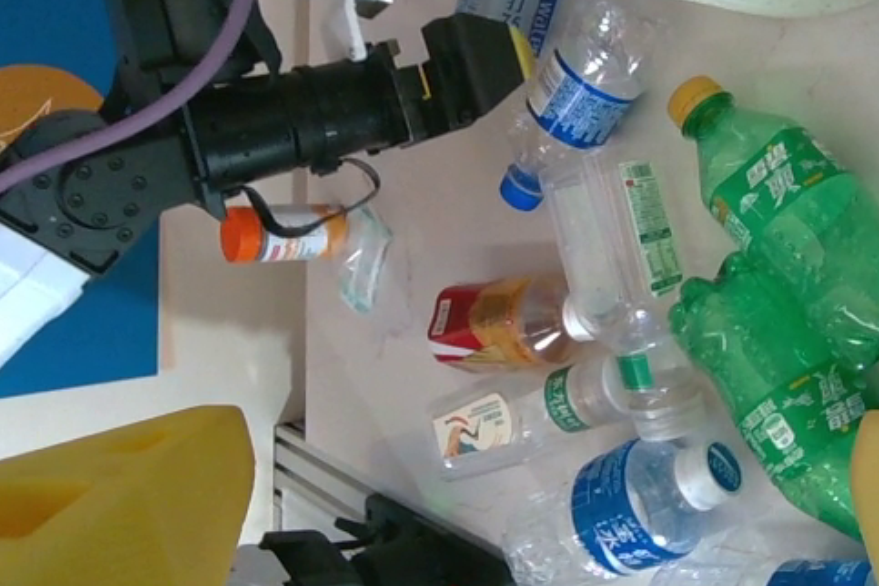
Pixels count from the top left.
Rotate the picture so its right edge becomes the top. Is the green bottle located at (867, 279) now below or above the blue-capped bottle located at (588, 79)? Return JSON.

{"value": "above"}

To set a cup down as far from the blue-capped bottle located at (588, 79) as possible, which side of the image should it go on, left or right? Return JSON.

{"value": "left"}

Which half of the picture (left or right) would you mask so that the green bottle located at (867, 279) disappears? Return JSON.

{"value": "right"}

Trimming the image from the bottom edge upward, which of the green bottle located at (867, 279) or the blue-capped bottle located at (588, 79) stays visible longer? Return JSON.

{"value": "the blue-capped bottle"}

